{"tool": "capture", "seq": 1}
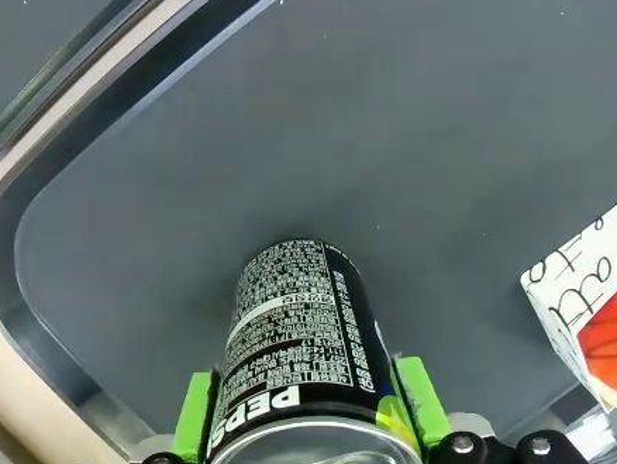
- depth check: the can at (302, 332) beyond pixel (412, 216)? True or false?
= False
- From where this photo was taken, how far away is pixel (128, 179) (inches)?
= 7.7
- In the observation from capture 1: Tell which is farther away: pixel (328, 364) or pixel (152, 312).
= pixel (152, 312)
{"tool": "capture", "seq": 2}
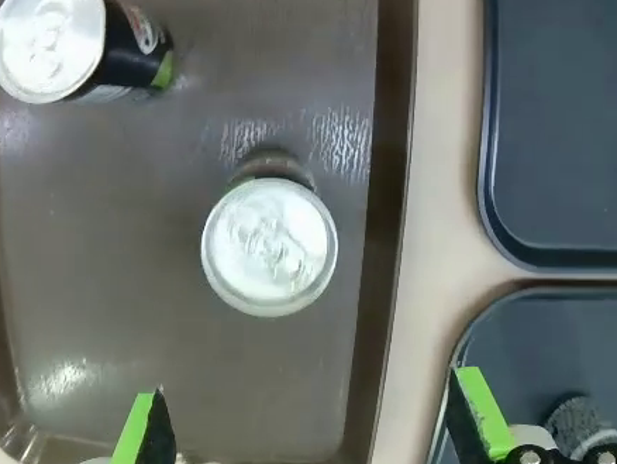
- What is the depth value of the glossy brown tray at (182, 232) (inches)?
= 12.2
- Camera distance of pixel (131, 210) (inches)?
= 12.0
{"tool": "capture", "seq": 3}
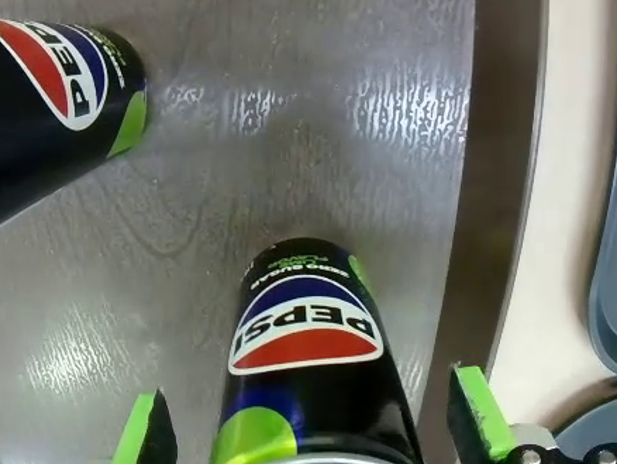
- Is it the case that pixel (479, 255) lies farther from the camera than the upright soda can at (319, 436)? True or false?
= True
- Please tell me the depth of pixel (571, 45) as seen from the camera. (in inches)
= 6.9
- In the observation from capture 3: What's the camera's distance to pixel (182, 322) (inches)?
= 8.4
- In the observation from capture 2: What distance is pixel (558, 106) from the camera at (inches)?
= 11.8
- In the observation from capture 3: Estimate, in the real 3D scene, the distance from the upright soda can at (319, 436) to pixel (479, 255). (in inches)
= 4.9
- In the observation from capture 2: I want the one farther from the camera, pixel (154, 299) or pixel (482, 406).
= pixel (154, 299)
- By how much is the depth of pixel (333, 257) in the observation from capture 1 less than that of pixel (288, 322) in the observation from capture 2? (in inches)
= 5.5
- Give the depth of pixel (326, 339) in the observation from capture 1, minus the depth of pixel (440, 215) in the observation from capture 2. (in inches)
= -7.5
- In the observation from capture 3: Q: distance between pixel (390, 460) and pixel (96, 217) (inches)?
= 6.1
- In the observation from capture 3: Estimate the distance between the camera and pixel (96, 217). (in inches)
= 7.7
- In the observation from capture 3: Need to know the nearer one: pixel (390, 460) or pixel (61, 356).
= pixel (390, 460)
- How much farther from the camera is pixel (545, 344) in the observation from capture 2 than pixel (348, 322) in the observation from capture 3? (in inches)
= 8.1
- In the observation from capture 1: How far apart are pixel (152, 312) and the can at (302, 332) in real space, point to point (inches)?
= 4.2
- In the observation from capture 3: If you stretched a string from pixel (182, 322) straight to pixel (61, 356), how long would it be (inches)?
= 2.7
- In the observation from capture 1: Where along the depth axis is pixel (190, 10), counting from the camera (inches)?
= 7.0
